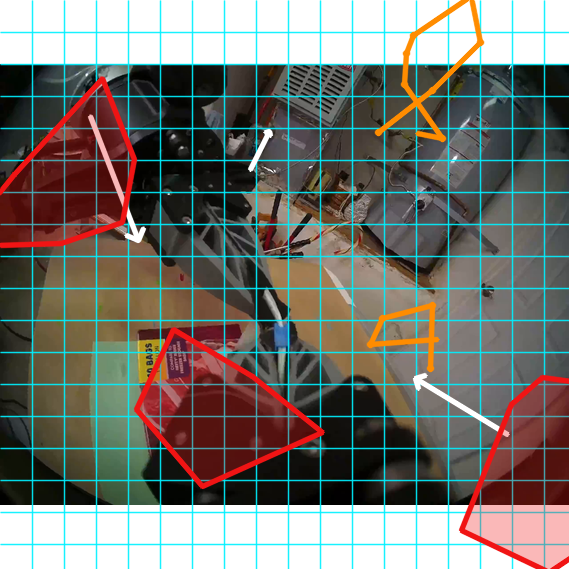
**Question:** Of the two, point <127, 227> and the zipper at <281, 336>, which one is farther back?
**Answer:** point <127, 227>

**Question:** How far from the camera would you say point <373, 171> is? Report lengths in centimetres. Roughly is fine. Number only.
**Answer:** 148

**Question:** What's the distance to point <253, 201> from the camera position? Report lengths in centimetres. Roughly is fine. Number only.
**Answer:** 127

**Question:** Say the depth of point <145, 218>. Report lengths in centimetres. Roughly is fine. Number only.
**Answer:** 12

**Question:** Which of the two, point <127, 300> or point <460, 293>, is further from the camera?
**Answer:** point <460, 293>

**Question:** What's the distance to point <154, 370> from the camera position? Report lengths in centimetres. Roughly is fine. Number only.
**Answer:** 19

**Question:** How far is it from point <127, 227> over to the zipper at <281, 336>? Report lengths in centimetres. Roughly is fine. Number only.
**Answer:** 125

